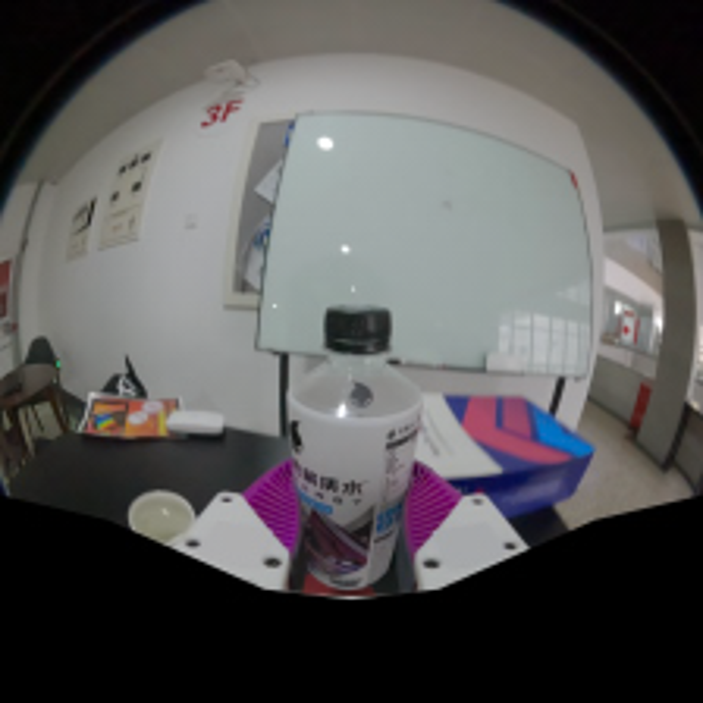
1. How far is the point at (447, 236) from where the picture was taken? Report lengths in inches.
~29.6 inches
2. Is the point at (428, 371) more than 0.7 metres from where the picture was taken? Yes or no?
yes
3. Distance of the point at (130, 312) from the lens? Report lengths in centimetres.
~127.0 centimetres
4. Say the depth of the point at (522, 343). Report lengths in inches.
~30.5 inches
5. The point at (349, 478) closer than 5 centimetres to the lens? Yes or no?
no
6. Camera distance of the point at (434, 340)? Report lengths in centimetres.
~78.4 centimetres
